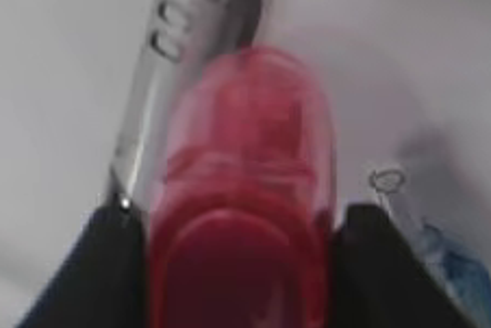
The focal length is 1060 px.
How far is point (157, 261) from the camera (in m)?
0.107
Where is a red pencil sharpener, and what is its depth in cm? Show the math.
Location: (244, 211)
Endpoints: (152, 224), (328, 235)
Span in pixels = sqrt((328 - 152)^2 + (235 - 224)^2) = 176 px
Physical span: about 1.8 cm
Distance from the camera = focal length * physical span / span in pixels = 1060 * 1.8 / 176 = 10.8 cm
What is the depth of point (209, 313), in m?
0.110
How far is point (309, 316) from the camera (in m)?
0.109
